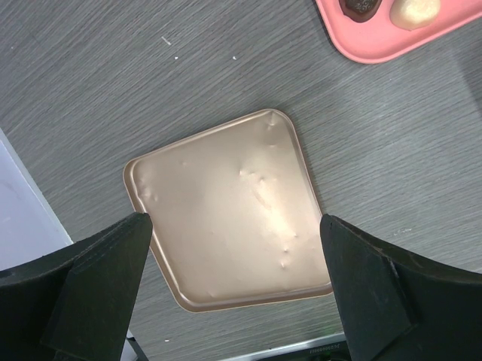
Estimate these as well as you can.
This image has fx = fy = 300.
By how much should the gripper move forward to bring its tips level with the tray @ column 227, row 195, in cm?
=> 9.6 cm.
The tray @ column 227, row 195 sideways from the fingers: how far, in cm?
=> 1.0 cm to the left.
